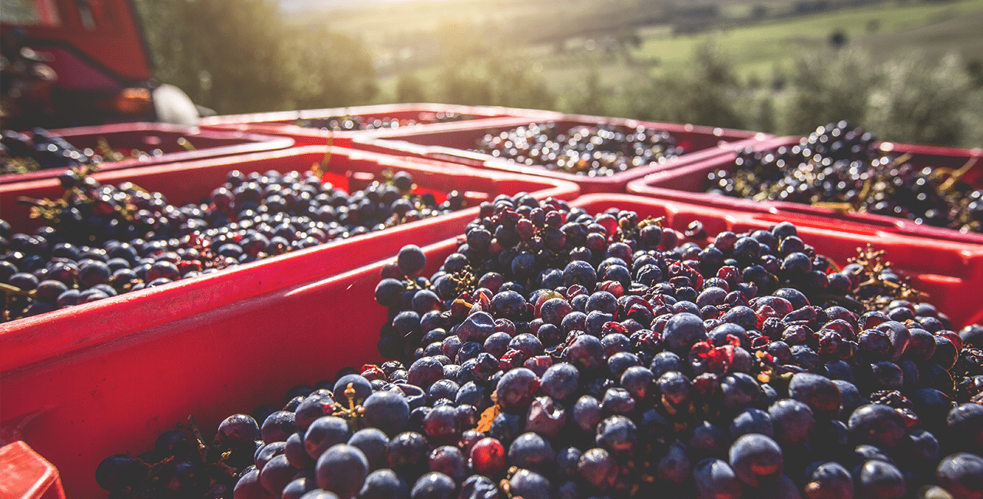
What's the z-distance of the point at [481, 424] from the camera?
Options: 7 centimetres | 15 centimetres | 31 centimetres | 3 centimetres
31 centimetres
Depth reading at the harvest bin at pixel [473, 133]?
Options: 149 centimetres | 256 centimetres | 86 centimetres
86 centimetres
So how far away from us is the point at [28, 410] in this picture?
Options: 46 centimetres | 15 centimetres | 32 centimetres | 22 centimetres
32 centimetres
How far off is the point at [481, 424] from the harvest bin at pixel [473, 133]?
Options: 33 centimetres | 61 centimetres
61 centimetres
Need depth of the point at [905, 342] from the camera.
Options: 47 centimetres | 33 centimetres | 67 centimetres | 96 centimetres
33 centimetres
distance camera the point at [236, 345]
Options: 62 centimetres | 37 centimetres
37 centimetres
